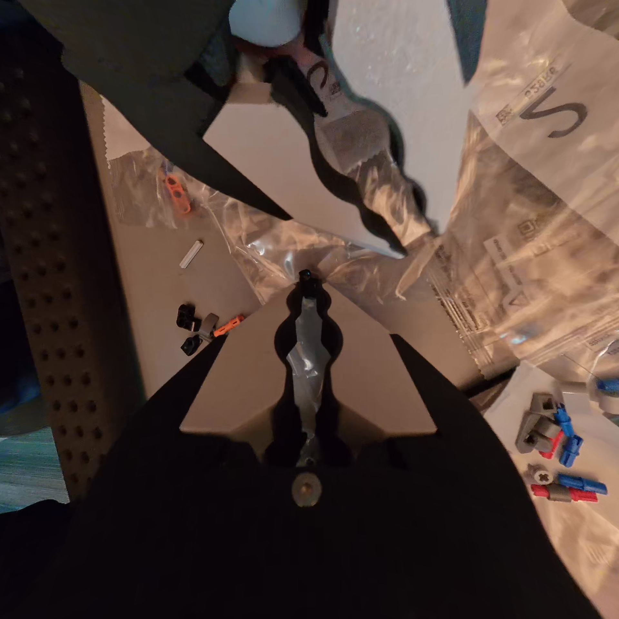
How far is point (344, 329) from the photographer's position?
0.321 ft

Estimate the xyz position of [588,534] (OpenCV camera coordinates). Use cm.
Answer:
(13.2, 10.6, 12.3)

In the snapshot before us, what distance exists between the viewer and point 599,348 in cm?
10.9

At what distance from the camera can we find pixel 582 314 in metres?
0.11

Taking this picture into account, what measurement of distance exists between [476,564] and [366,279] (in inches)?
4.69

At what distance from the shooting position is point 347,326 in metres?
0.10

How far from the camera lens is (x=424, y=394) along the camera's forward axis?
73 mm

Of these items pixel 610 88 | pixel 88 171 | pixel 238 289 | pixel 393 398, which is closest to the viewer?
pixel 393 398

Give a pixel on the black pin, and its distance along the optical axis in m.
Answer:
[304, 275], 0.144 m

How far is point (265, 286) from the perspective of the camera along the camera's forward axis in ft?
0.54

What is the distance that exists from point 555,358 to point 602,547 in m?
0.09

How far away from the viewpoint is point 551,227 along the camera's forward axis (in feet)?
0.37

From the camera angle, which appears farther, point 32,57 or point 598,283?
point 32,57

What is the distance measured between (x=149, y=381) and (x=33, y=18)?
267 mm

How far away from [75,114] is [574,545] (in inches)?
15.69

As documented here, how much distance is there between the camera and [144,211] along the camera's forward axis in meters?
0.19

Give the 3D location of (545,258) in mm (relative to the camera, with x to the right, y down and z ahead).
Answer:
(104, -22, 114)

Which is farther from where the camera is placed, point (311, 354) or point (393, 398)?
point (311, 354)
